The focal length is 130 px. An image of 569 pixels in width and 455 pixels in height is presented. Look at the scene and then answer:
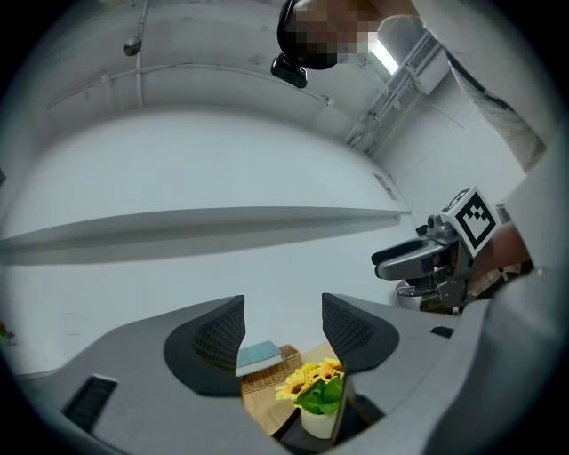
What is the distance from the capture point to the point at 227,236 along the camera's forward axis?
0.693 m

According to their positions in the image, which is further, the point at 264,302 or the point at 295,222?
the point at 295,222

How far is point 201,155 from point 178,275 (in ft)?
2.337

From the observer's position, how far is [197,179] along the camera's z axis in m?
0.604

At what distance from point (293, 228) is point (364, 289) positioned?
71.0 centimetres

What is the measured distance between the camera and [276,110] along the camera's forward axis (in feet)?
4.997

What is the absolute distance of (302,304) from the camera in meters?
0.670

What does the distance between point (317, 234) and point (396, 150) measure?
9.809 feet

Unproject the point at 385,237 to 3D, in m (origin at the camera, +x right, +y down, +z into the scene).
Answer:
(1.191, 0.103, 1.383)

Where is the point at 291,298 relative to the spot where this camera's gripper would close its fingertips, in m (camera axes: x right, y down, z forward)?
(0.022, 0.314, 0.556)

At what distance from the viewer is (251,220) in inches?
30.23

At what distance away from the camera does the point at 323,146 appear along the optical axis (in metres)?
1.576

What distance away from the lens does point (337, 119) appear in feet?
5.896

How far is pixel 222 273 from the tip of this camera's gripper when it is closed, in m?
0.601

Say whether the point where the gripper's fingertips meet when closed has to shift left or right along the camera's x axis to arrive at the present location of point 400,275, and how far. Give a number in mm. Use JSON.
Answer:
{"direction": "right", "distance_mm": 142}

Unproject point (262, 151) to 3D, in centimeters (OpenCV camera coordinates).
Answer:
(-17.8, -60.7, 95.4)

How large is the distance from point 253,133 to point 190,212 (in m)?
0.974

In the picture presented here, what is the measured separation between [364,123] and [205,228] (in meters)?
2.939

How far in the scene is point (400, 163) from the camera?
2.133m

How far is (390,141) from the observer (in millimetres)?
2192

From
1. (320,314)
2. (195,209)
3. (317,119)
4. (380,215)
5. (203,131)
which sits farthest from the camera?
(317,119)

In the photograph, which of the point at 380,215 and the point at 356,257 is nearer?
the point at 356,257

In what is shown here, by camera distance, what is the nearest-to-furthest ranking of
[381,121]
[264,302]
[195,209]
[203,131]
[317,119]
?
[195,209] → [264,302] → [203,131] → [317,119] → [381,121]

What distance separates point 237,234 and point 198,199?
0.905 feet

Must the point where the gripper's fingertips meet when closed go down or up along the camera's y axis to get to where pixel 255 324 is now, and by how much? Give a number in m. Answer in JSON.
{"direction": "down", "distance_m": 0.392}

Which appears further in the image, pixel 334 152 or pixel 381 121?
pixel 381 121

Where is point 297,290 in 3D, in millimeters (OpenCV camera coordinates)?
(65, 337, 699)
